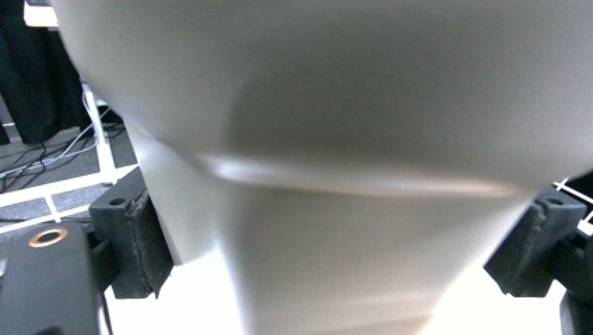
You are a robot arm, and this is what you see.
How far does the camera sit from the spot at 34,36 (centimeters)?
Approx. 146.2 centimeters.

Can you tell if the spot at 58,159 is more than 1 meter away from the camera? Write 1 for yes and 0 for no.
1

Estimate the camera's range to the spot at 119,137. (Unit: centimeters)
Approx. 176.4 centimeters.

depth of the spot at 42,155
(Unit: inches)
Approx. 60.6 inches.

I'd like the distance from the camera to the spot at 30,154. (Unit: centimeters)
Approx. 153.1 centimeters.

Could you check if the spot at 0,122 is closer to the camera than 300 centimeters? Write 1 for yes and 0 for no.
1

